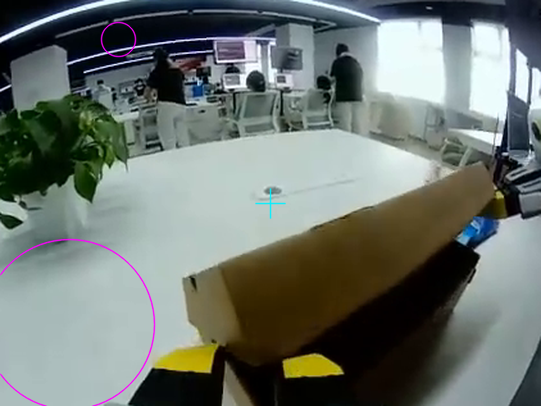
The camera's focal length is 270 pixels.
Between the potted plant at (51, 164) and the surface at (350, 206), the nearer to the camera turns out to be the potted plant at (51, 164).
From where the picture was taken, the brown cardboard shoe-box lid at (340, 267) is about 0.10 m away.
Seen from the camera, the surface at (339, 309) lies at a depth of 0.10 m.
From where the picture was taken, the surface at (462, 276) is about 0.22 m away.
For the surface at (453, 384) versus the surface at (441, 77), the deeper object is the surface at (441, 77).
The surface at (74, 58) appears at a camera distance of 4.19 m.
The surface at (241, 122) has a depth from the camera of 2.70 m.
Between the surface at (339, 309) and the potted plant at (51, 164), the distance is 0.48 m.
